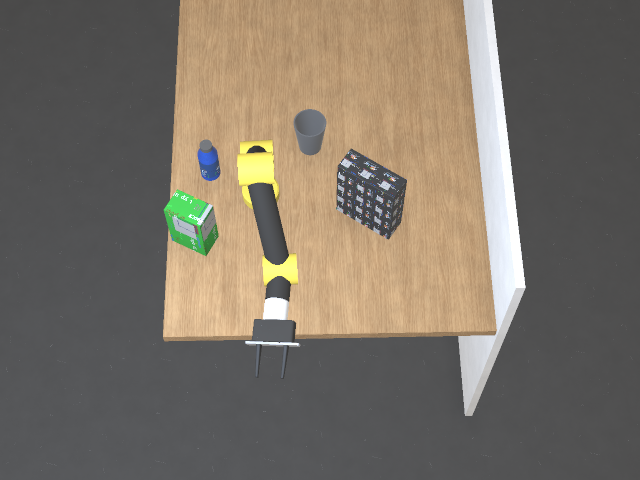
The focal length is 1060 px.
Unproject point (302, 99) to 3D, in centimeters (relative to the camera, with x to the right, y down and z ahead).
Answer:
(-4.5, -36.2, 273.5)

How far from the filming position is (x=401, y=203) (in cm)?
246.4

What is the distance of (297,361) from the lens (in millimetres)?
3060

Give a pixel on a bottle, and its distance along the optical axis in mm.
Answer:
[208,161], 2545 mm

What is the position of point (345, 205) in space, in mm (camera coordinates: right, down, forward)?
(61, -83, 2541)

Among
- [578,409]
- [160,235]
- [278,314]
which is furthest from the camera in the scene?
[160,235]

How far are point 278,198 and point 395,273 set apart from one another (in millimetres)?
343

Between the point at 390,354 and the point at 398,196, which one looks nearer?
the point at 398,196

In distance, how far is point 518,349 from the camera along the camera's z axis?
3.077m

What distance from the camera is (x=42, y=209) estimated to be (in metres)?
3.287

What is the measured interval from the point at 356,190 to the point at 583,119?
1284 mm

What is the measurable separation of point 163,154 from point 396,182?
120.5cm

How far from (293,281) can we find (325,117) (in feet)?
1.841

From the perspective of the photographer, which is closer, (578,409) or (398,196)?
(398,196)

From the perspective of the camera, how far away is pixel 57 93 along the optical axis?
348.3 centimetres

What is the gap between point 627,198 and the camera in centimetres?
330.4

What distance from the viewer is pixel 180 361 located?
10.041 feet

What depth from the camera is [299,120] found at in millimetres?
2609

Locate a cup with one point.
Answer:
(310, 130)
